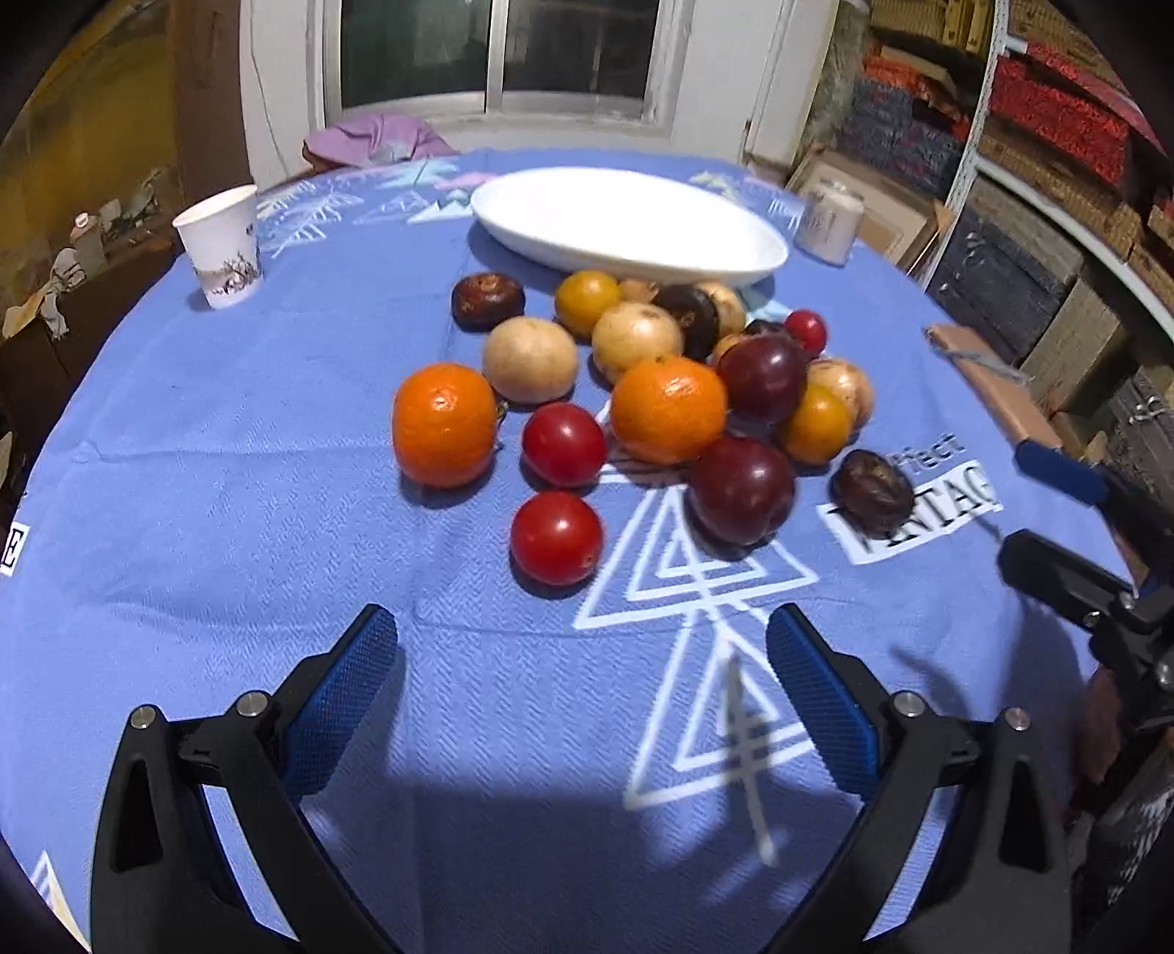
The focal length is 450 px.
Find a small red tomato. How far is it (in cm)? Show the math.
Pixel: (556, 534)
Edges: (556, 491), (556, 585)
Apparent span = 585 − 491 = 94 px
Real span ≈ 3.0 cm
Distance = focal length × real span / apparent span = 450 × 3.0 / 94 = 14.4 cm
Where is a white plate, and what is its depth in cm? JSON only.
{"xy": [621, 223], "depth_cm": 35.4}
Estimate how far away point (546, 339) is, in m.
0.192
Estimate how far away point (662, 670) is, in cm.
13.2
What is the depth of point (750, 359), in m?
0.167
